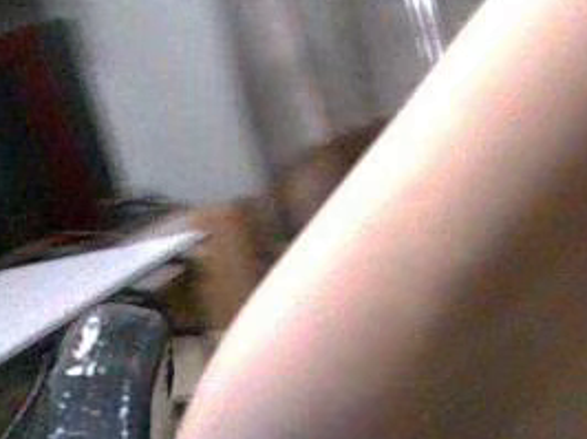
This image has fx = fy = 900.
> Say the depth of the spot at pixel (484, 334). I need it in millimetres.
68 millimetres
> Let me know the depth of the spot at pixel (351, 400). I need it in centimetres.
7.0 centimetres
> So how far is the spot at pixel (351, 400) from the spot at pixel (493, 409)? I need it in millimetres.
10 millimetres
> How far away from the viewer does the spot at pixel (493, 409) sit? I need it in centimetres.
6.8 centimetres
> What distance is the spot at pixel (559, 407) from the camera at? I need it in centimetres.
6.8 centimetres
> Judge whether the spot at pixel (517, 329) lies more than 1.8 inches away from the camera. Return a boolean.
true
